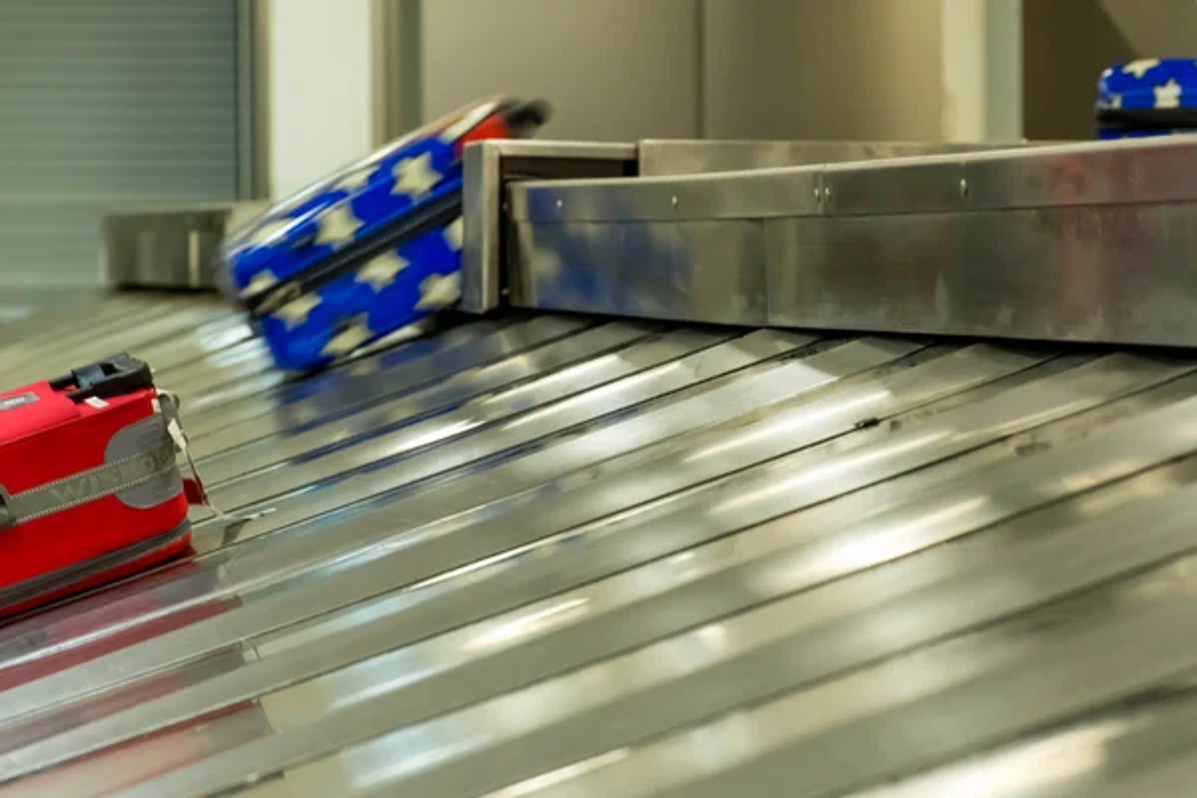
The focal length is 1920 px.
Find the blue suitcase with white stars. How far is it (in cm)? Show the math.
Location: (364, 244)
Edges: (260, 332), (539, 104)
Span in the image = sqrt((539 - 260)**2 + (332 - 104)**2) = 360 px
Physical span ~ 58.0 cm
Distance = focal length * physical span / span in the image = 1920 * 58.0 / 360 = 309.3 cm
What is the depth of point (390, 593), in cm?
219.4
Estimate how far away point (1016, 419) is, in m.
2.204
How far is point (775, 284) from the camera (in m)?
2.622
